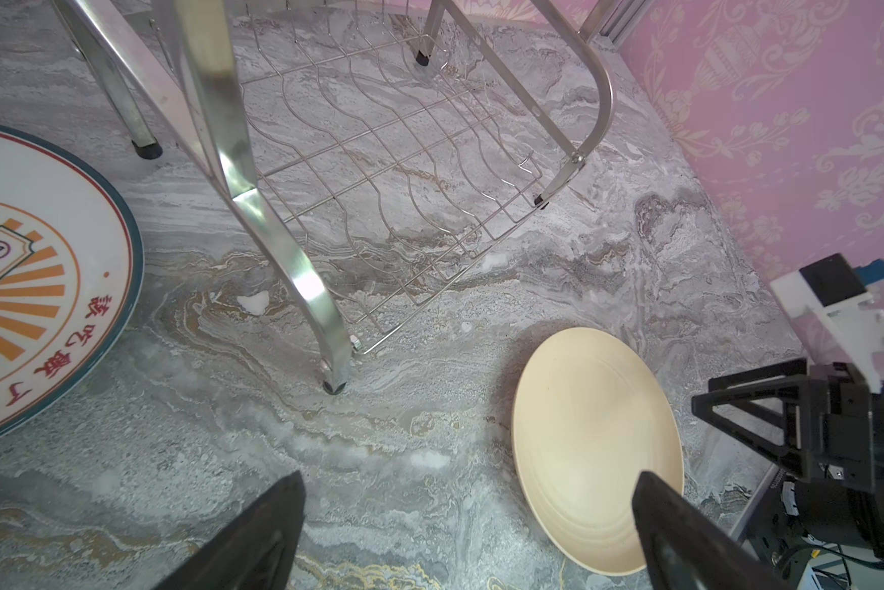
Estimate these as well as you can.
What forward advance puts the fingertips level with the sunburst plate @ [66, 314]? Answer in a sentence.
Ignoring sideways offset, the sunburst plate @ [66, 314] is ahead of the fingertips along the gripper's pointing direction by 12.2 cm.
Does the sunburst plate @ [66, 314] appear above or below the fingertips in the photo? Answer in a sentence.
The sunburst plate @ [66, 314] appears above the fingertips in the photo.
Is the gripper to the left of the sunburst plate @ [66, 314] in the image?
no
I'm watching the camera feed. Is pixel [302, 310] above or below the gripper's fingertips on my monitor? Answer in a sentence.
Pixel [302, 310] appears above the gripper's fingertips in the photo.
